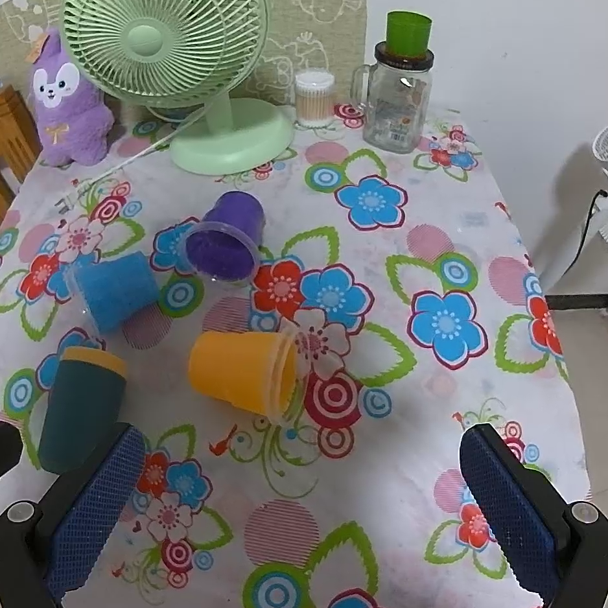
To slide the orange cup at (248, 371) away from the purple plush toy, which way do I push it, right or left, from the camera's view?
Right
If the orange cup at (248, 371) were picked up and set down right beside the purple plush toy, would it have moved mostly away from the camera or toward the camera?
Away from the camera
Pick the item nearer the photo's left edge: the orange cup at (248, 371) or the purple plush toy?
The purple plush toy
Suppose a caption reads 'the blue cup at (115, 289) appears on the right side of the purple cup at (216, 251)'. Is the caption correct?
No
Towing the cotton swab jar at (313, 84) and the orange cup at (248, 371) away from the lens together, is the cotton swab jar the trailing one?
No
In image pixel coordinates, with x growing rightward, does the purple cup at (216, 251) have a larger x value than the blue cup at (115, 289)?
Yes
